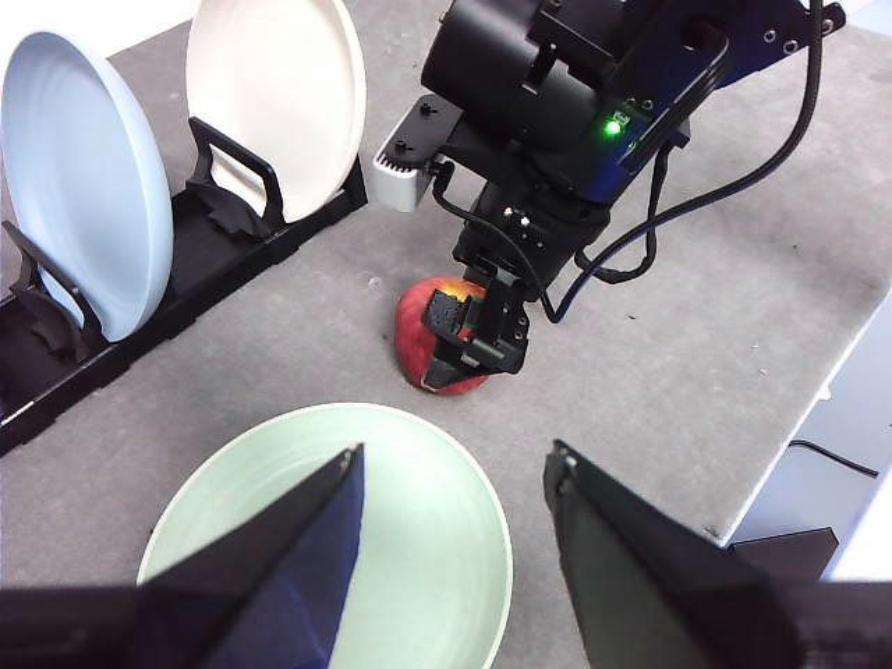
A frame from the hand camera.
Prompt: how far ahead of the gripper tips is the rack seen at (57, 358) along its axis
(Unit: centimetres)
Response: 30.4

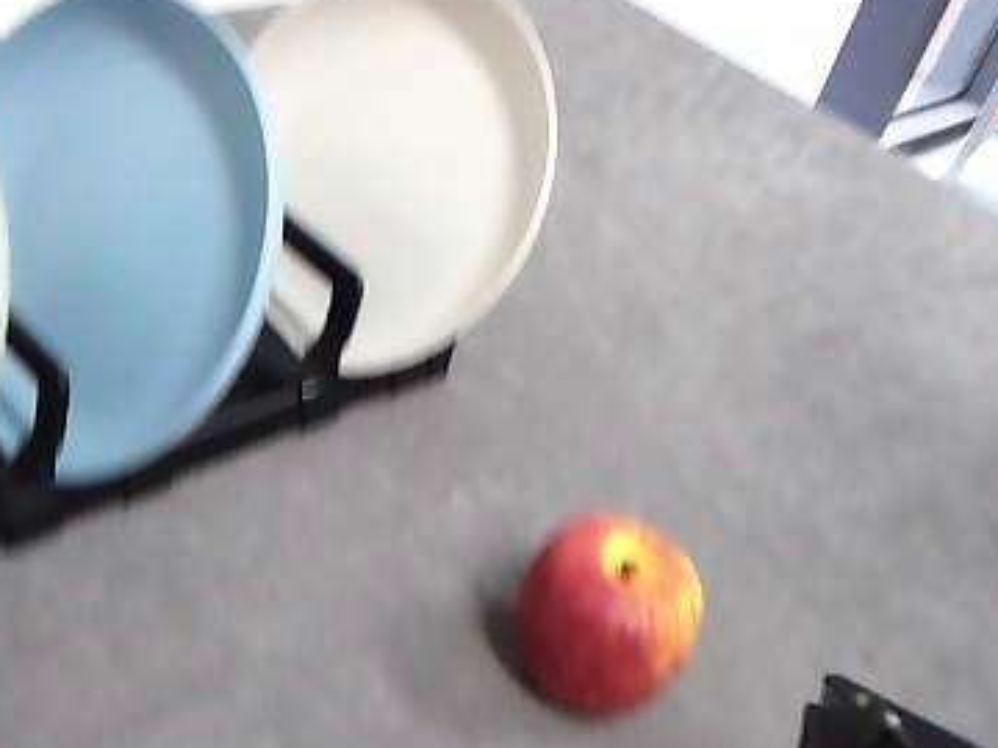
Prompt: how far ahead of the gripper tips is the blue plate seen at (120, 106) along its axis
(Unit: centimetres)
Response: 42.9

